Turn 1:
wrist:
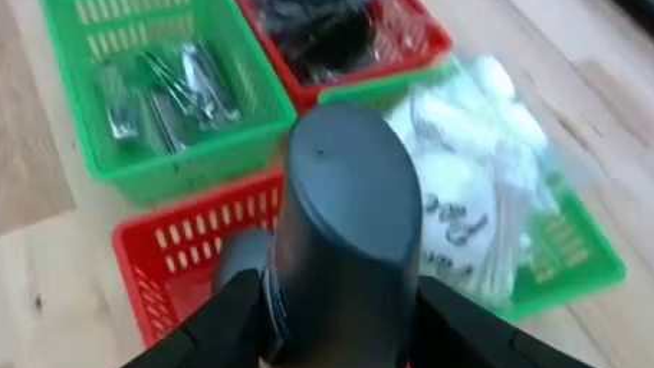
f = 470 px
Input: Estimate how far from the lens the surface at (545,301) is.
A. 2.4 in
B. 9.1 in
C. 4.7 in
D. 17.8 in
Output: B
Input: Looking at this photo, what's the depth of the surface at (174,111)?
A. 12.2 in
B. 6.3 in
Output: A
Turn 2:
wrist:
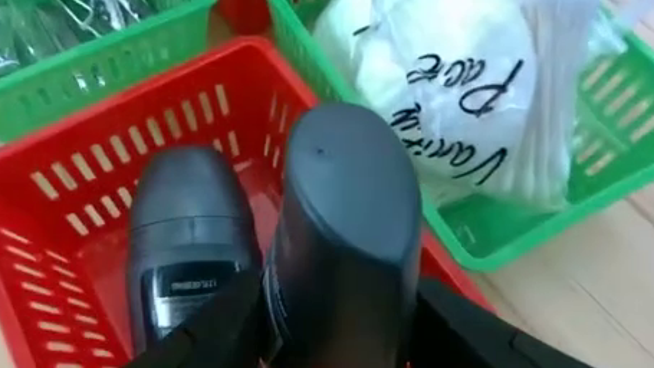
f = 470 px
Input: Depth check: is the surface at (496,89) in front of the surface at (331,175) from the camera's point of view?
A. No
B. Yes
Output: A
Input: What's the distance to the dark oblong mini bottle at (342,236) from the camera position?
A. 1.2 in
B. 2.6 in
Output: B
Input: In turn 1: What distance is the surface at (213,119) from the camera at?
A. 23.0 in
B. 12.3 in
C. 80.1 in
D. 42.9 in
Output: B
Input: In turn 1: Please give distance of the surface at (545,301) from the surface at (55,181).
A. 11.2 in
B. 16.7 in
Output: A
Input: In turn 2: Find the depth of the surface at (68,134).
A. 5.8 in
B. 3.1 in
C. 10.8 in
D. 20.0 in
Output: A
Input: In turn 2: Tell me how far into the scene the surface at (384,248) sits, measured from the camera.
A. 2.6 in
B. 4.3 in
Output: A
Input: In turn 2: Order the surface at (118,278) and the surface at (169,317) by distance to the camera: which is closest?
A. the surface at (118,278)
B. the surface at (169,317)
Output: B
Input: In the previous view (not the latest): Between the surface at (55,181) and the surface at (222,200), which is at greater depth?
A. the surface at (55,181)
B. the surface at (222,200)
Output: A
